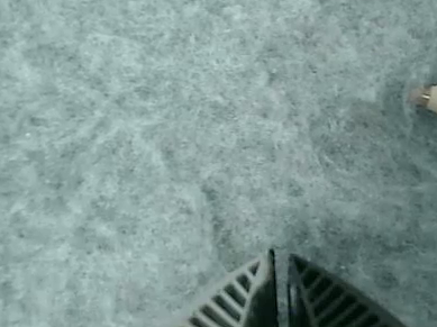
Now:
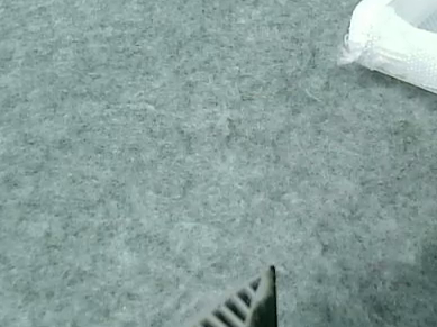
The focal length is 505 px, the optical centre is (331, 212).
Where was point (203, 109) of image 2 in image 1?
out of view
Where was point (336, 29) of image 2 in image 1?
out of view
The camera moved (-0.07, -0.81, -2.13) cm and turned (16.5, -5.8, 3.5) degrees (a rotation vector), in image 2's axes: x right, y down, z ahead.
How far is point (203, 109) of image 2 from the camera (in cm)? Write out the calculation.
In image 1: out of view, so can't triangulate
Depth: about 22.9 cm
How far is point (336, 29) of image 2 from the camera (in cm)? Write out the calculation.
In image 1: out of view, so can't triangulate
Depth: about 25.3 cm
